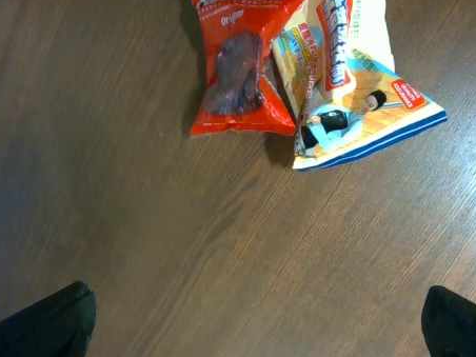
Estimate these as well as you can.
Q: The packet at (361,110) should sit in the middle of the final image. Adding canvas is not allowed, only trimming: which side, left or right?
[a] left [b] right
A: a
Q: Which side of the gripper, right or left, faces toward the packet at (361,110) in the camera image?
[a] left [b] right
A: b
